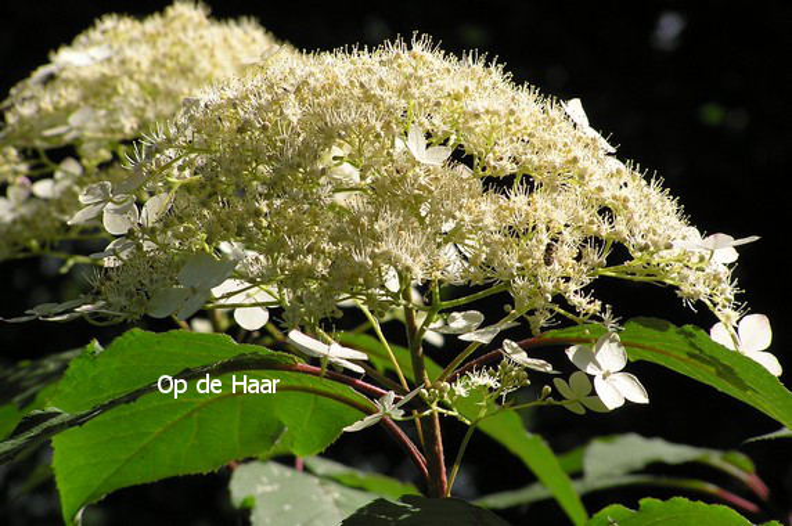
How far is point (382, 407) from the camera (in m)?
0.993
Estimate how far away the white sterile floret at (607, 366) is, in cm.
101.0
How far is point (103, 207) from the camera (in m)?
1.033
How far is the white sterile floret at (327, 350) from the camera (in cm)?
99.6
